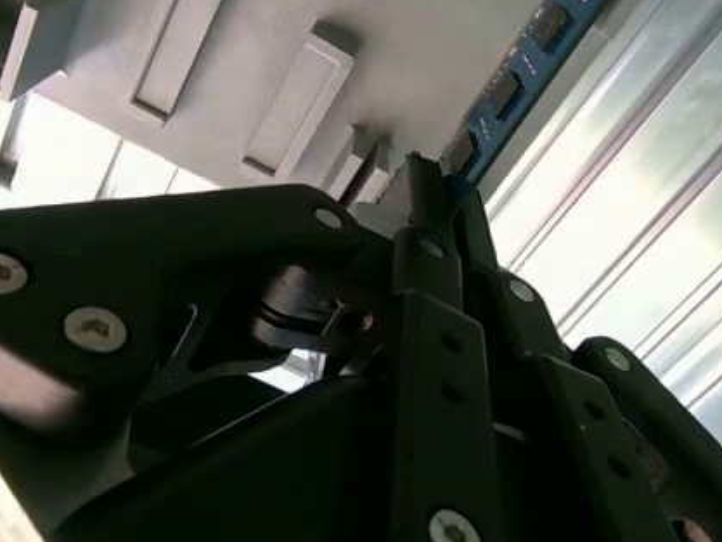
Prompt: What's the distance to the surface at (x=328, y=269) from the camera position?
Options: 24.0cm | 11.3cm
Response: 11.3cm

Prompt: What's the distance to the surface at (x=539, y=90) from the camera position?
Options: 8.8cm | 14.5cm
Response: 14.5cm

Prompt: What's the distance to the surface at (x=184, y=274) from the camera position?
Options: 15.0cm | 9.3cm
Response: 9.3cm

Prompt: What's the distance to the surface at (x=670, y=63) from the camera position?
Options: 46.3cm | 23.8cm
Response: 23.8cm

Prompt: What's the distance to the surface at (x=568, y=317) from the camera position?
Options: 30.0cm | 19.6cm | 8.4cm | 12.8cm
Response: 30.0cm

Prompt: What's the distance to the surface at (x=77, y=355) from the camera position?
Options: 7.2cm | 1.6cm | 4.3cm | 2.6cm
Response: 7.2cm

